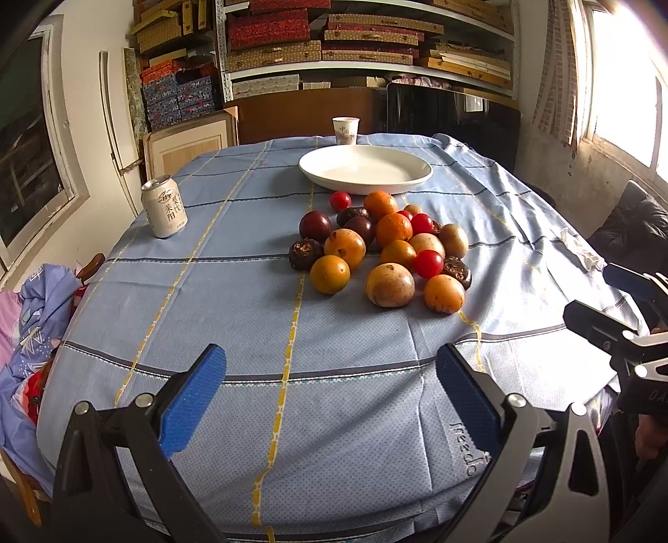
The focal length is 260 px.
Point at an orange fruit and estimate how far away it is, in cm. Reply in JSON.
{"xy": [395, 227], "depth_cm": 28.3}
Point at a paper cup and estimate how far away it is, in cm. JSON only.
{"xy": [346, 127], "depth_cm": 60.7}
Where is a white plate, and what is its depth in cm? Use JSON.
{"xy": [363, 170], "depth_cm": 50.8}
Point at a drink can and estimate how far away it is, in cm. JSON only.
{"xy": [161, 196], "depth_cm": 31.4}
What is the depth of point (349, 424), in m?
0.147
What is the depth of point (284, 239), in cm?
33.5
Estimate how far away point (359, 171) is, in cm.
50.5
